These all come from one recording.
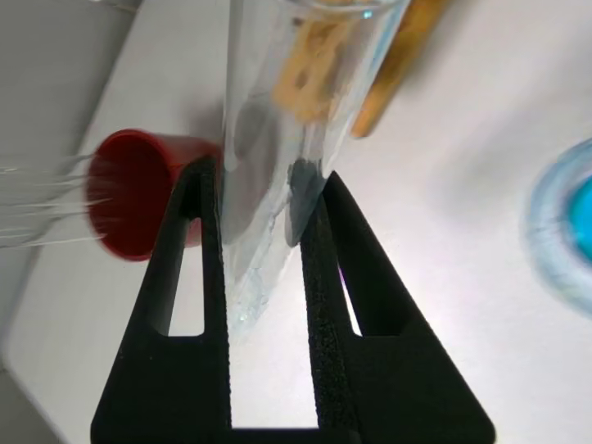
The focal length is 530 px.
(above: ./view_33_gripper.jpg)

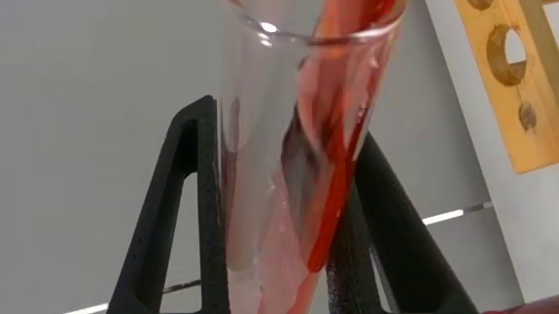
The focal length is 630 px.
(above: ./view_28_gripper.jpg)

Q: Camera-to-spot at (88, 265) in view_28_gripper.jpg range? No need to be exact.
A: 40 cm
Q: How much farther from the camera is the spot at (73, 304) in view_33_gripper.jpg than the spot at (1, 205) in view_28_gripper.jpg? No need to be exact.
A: 8 cm
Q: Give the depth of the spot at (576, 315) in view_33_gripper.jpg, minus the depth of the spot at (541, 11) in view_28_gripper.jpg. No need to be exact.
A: 9 cm
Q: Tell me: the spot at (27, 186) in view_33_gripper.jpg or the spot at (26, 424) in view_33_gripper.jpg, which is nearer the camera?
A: the spot at (27, 186) in view_33_gripper.jpg
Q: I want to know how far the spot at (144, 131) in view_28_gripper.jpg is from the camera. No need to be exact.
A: 42 cm
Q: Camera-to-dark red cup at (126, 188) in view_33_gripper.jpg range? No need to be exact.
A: 35 cm
